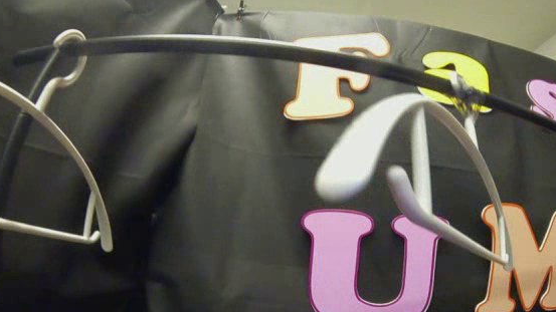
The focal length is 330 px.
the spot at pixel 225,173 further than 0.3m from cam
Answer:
yes
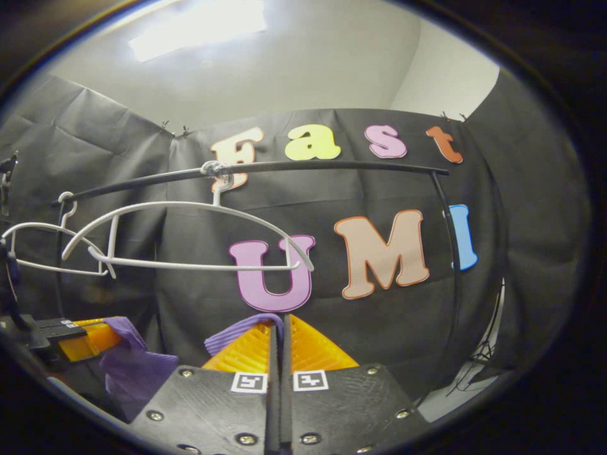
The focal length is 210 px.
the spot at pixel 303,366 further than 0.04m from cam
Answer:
yes
